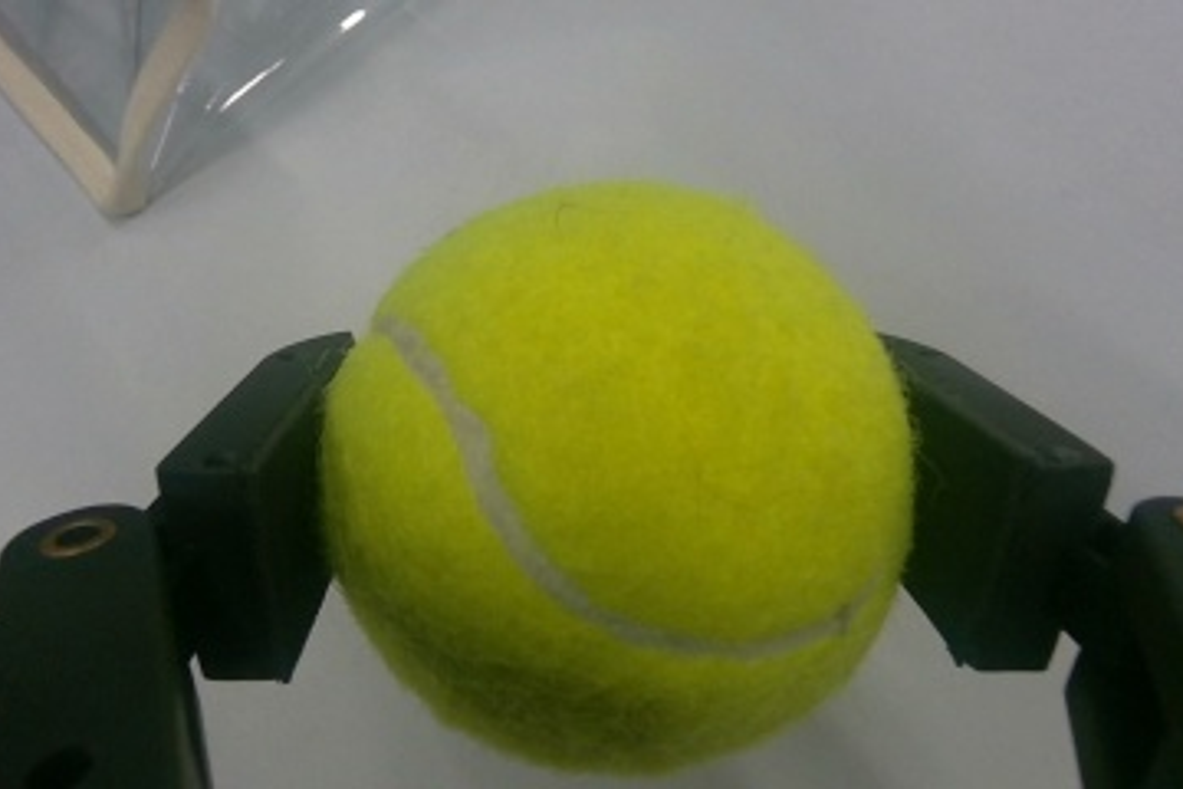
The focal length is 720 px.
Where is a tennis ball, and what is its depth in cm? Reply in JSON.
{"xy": [619, 438], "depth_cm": 6.5}
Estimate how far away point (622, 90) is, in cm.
19.4
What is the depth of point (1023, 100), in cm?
17.7
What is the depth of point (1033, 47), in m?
0.182
